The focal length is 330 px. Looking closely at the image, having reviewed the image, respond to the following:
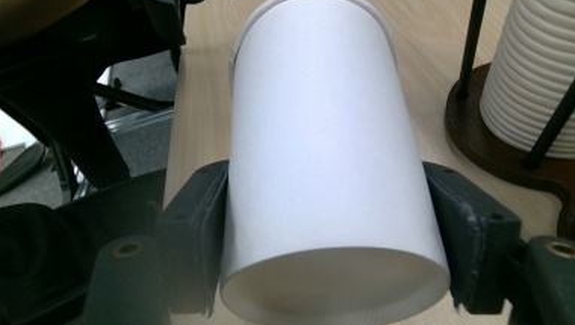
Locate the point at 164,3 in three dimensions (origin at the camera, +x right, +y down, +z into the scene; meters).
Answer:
(-0.043, -0.055, 0.115)

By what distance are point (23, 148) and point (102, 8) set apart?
132.8 centimetres

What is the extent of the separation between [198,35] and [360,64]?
0.333m

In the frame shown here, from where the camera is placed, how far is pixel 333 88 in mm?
74

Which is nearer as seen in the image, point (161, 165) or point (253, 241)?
point (253, 241)

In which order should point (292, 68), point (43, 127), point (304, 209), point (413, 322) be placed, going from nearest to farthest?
point (304, 209), point (292, 68), point (413, 322), point (43, 127)

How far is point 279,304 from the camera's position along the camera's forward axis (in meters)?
0.076

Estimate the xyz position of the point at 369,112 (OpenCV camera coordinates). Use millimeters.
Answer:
(18, -11, 73)

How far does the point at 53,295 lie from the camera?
262mm

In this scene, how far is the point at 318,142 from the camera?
2.60 inches

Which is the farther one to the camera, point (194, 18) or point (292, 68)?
point (194, 18)

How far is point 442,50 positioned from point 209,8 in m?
0.279

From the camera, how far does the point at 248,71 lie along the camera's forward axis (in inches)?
3.49

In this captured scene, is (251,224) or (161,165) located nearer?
(251,224)

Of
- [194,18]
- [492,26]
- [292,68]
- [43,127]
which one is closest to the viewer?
[292,68]

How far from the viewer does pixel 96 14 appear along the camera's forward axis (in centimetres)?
35.0

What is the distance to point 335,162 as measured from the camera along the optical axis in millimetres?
64

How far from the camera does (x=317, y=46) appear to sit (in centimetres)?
8.2

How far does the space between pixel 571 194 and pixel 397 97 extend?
0.473ft

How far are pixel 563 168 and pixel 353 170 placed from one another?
174 mm

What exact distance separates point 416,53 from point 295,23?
8.83 inches

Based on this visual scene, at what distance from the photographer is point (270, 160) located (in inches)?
2.66

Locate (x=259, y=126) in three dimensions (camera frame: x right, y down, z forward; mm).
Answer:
(-6, -8, 75)
